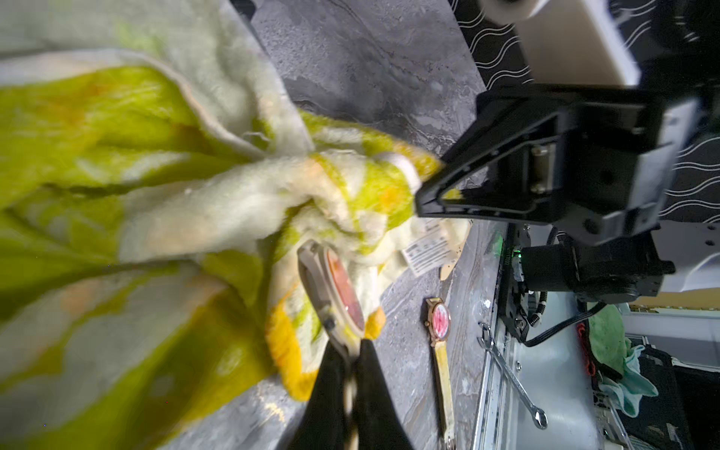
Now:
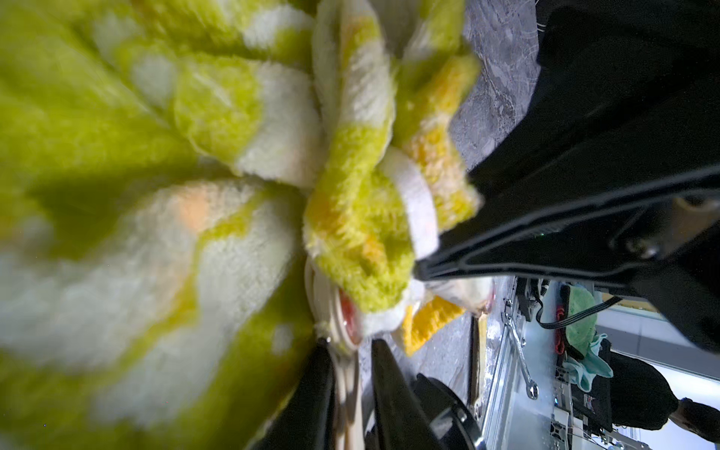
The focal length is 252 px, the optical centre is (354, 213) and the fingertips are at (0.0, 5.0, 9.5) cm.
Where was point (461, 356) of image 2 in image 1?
[419, 386]
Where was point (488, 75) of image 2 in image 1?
[413, 127]
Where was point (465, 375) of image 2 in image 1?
[430, 406]
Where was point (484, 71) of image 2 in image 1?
[407, 126]
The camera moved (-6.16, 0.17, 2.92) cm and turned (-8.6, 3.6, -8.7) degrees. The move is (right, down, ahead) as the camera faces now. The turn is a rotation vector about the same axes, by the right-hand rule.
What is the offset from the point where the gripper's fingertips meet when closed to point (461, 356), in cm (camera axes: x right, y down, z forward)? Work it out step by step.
In image 1: (419, 386)
Lens distortion: small
Without the rotation = (419, 386) rotated by (8.6, -3.6, 8.7) degrees = (376, 340)
Disparity in x = 376 - 461 = -85 px
Pixels from centre = 376 - 354 = 22 px
Depth = (focal length * move right - pixels from centre * move ahead) / disparity = (252 * (-6.16) - 22 * 2.92) / (-85) = (-1552.32 - 64.24) / (-85) = -1616.56 / (-85) = 19.0 cm
Right of the camera ≈ 8.0 cm
Down from the camera ≈ 10.2 cm
Offset = (right, down, depth) - fingertips = (8.0, 10.2, 19.0) - (0.0, 5.0, 9.5) = (8.0, 5.2, 9.5) cm
Between the fingers? no
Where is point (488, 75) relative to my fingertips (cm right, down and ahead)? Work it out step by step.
In image 1: (413, 127)
Lens distortion: small
Without the rotation = (413, 127) rotated by (8.6, -3.6, 8.7) degrees = (415, 93)
Disparity in x = 415 - 488 = -73 px
Pixels from centre = 415 - 354 = 61 px
Depth = (focal length * move right - pixels from centre * move ahead) / disparity = (252 * (-6.16) - 61 * 2.92) / (-73) = (-1552.32 - 178.12) / (-73) = -1730.44 / (-73) = 23.7 cm
Right of the camera ≈ 12.6 cm
Down from the camera ≈ -12.1 cm
Offset = (right, down, depth) - fingertips = (12.6, -12.1, 23.7) - (0.0, 5.0, 9.5) = (12.6, -17.1, 14.2) cm
Between the fingers? no
